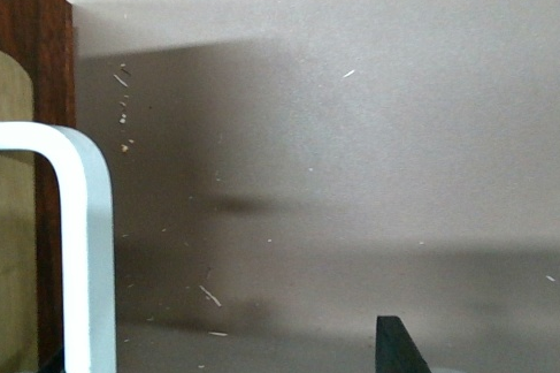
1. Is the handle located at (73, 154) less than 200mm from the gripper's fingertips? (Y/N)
Y.
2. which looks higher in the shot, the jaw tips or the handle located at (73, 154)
The handle located at (73, 154).
